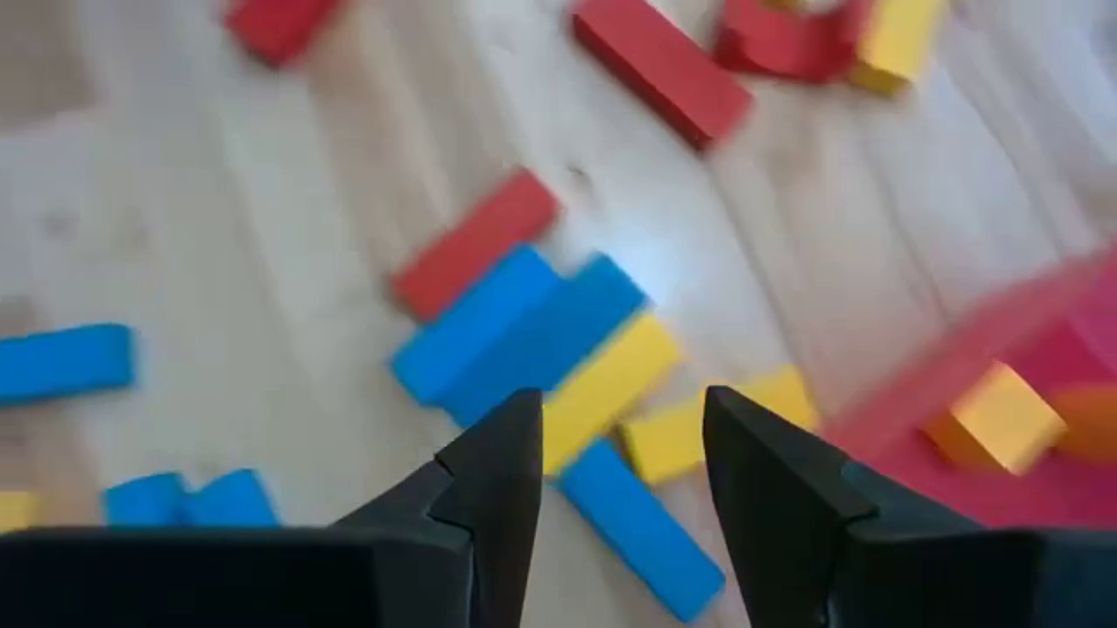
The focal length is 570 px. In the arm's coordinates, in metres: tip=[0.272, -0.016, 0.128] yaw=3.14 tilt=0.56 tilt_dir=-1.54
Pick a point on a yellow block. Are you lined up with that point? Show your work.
Yellow block: at (622, 372)
Going straight down, the gripper lands at: (598, 425)
Gap right in the image ≈ 0.010 m
Gap up in the image ≈ 0.021 m
Image right, in the arm's axes = (cos(yaw), sin(yaw)) = (cos(3.14), sin(3.14)) = (-1.000, 0.002)
Image up, in the arm's axes = (-sin(yaw), cos(yaw)) = (-0.002, -1.000)
Move = gap right × image right + gap up × image up = 0.010 × (-1.000, 0.002) + 0.021 × (-0.002, -1.000) = (-0.010, -0.021) m
Target = tip + move = (0.272, -0.016) + (-0.010, -0.021) = (0.262, -0.037) m
Distance to move = √((-0.010)² + (-0.021)²) = 0.023 m
Lined up (within 0.02 m)? 0.023 ≥ 0.02, so no
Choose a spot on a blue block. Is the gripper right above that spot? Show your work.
Blue block: at (606, 494)
Going straight down, the gripper lands at: (598, 425)
Gap right in the image ≈ 0.003 m
Gap up in the image ≈ -0.027 m
Image right, in the arm's axes = (cos(yaw), sin(yaw)) = (cos(3.14), sin(3.14)) = (-1.000, 0.002)
Image up, in the arm's axes = (-sin(yaw), cos(yaw)) = (-0.002, -1.000)
Move = gap right × image right + gap up × image up = 0.003 × (-1.000, 0.002) + (-0.027) × (-0.002, -1.000) = (-0.003, 0.027) m
Target = tip + move = (0.272, -0.016) + (-0.003, 0.027) = (0.269, 0.011) m
Distance to move = √((-0.003)² + 0.027²) = 0.027 m
Lined up (within 0.02 m)? 0.027 ≥ 0.02, so no
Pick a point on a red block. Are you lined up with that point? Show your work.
Red block: at (646, 51)
Going straight down, the gripper lands at: (598, 425)
Gap right in the image ≈ 0.023 m
Gap up in the image ≈ 0.162 m
Image right, in the arm's axes = (cos(yaw), sin(yaw)) = (cos(3.14), sin(3.14)) = (-1.000, 0.002)
Image up, in the arm's axes = (-sin(yaw), cos(yaw)) = (-0.002, -1.000)
Move = gap right × image right + gap up × image up = 0.023 × (-1.000, 0.002) + 0.162 × (-0.002, -1.000) = (-0.023, -0.162) m
Target = tip + move = (0.272, -0.016) + (-0.023, -0.162) = (0.249, -0.178) m
Distance to move = √((-0.023)² + (-0.162)²) = 0.164 m
Lined up (within 0.02 m)? 0.164 ≥ 0.02, so no
